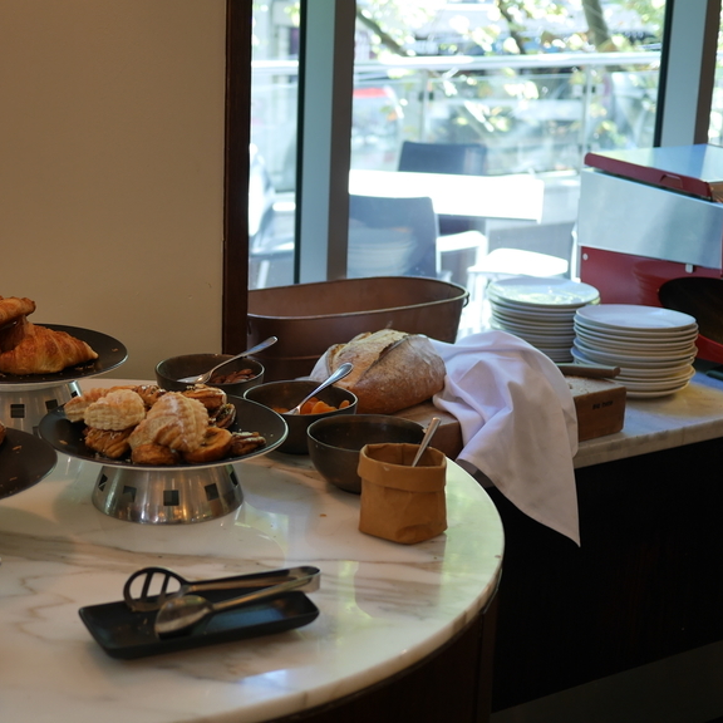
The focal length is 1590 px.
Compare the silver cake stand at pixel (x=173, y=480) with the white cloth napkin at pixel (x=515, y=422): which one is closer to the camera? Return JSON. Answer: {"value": "silver cake stand"}
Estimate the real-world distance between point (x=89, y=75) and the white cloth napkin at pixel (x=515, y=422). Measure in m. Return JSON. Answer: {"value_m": 0.81}
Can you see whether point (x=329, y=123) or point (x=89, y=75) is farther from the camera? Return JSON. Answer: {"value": "point (x=329, y=123)"}
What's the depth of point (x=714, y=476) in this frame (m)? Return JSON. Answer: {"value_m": 2.74}
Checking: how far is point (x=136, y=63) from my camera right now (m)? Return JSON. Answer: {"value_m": 2.39}
